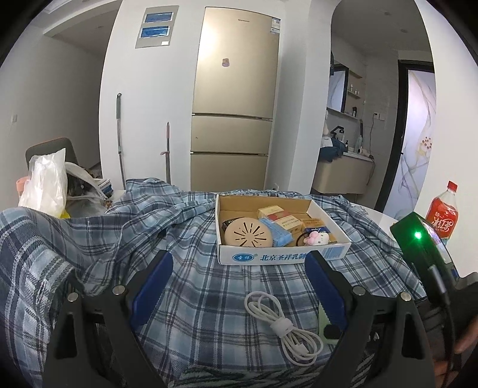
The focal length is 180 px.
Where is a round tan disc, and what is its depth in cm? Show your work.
Pixel: (248, 234)
Endpoints: (224, 232), (270, 232)
Span in pixels = 270 - 224 = 46 px
Actual span ≈ 7.8 cm
Depth = focal length × actual span / span in pixels = 180 × 7.8 / 46 = 30.5 cm
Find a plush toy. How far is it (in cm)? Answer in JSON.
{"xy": [317, 239], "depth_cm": 29.8}
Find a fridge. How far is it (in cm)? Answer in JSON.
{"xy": [236, 89], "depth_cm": 98.7}
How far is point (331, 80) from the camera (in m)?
1.595
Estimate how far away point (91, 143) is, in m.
2.435
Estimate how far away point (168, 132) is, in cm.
118.3
